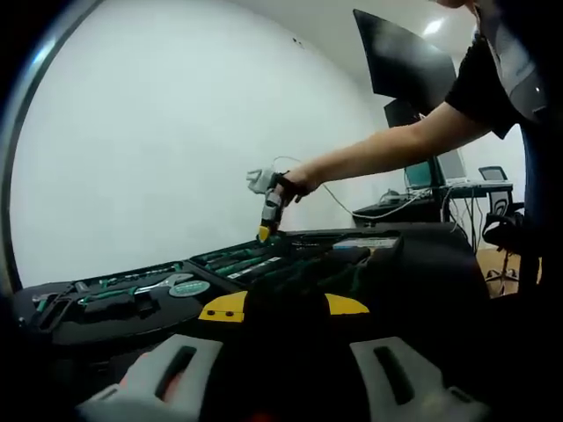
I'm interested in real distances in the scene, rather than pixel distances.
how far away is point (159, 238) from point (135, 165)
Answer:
25.0 centimetres
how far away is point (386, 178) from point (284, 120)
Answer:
159.1 centimetres
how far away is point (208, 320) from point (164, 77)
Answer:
83.7 centimetres
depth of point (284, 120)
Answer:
91.3 centimetres
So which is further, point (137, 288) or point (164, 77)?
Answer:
point (164, 77)
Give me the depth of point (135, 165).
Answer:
44.0 centimetres
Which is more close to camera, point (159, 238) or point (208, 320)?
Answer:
point (208, 320)
